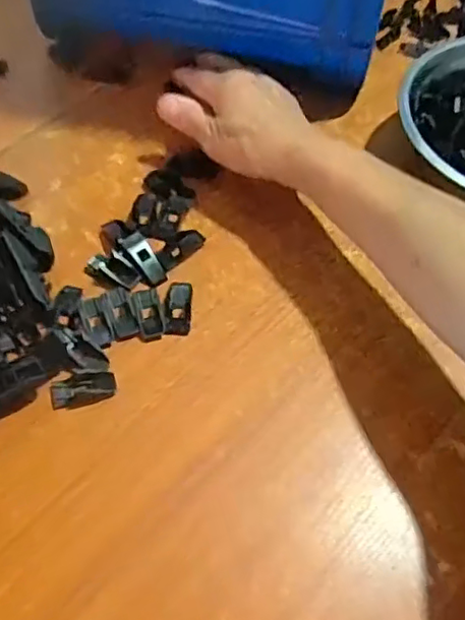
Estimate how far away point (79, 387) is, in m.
0.396
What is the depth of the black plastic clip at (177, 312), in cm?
43.4
